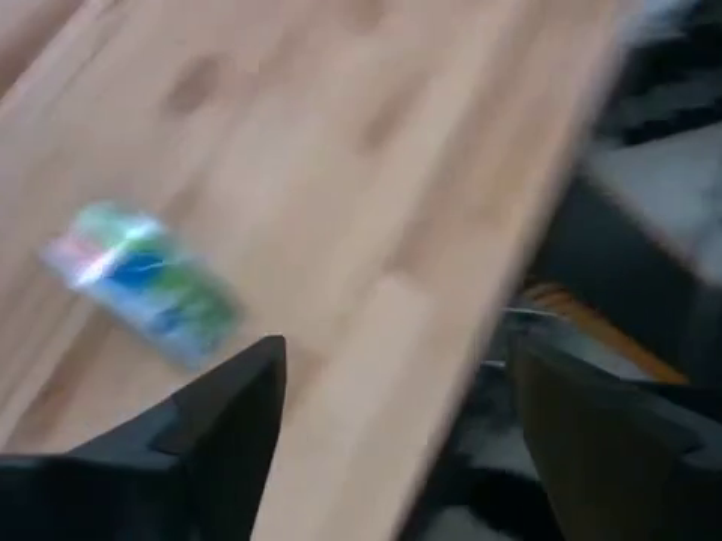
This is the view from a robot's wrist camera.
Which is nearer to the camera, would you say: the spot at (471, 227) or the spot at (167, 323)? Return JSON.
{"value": "spot at (167, 323)"}
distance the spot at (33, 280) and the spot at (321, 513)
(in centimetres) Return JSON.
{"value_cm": 20.8}
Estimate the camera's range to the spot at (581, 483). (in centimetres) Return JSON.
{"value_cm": 7.8}
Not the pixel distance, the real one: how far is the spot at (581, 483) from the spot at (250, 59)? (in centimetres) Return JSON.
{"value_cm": 28.4}
